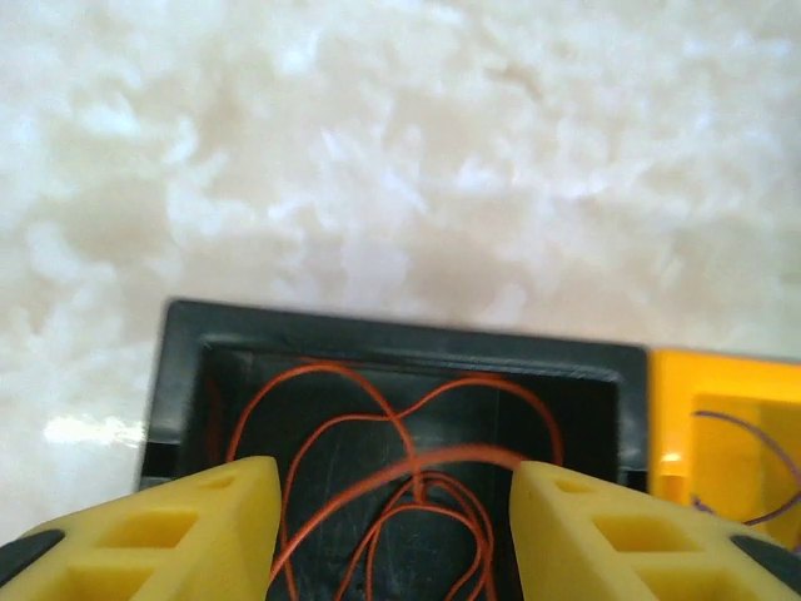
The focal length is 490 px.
Which way is the black bin seen at (x=376, y=342) from the fingertips, left or right, and how far?
=> left 0.005 meters
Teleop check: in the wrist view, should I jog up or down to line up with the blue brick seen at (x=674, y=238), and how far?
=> not found
